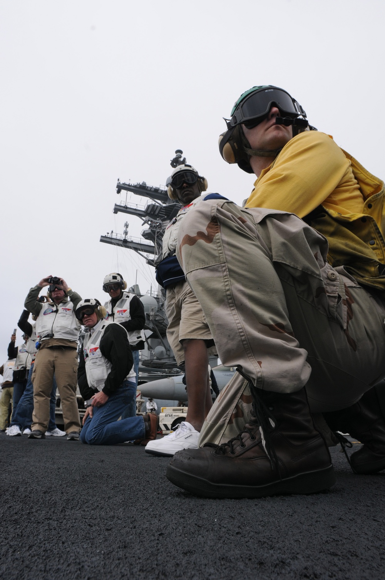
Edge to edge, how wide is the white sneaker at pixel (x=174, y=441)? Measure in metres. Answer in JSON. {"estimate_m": 0.10}
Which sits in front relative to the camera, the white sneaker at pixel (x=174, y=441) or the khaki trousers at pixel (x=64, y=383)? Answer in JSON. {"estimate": "white sneaker"}
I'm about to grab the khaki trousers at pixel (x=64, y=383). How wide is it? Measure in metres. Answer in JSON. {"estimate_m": 0.42}
